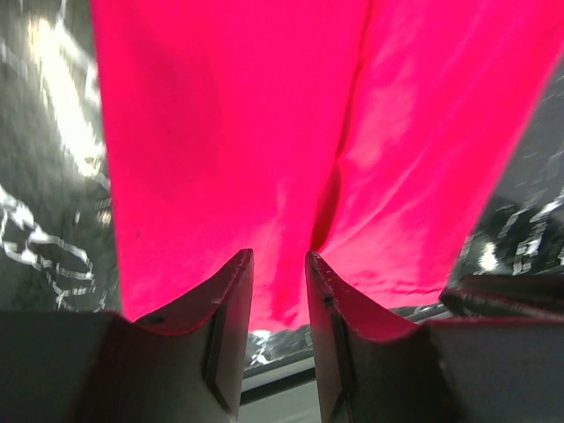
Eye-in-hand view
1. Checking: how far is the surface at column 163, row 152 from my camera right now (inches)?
Roughly 5.7 inches.
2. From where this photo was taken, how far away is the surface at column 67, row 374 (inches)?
1.2 inches, roughly.
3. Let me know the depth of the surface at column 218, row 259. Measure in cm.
I'd estimate 18.2 centimetres.
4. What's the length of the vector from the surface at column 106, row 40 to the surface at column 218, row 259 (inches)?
~4.3 inches
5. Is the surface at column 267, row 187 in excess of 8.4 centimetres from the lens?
Yep.
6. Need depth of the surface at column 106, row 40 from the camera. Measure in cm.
The camera is 11.8 centimetres from the surface at column 106, row 40.
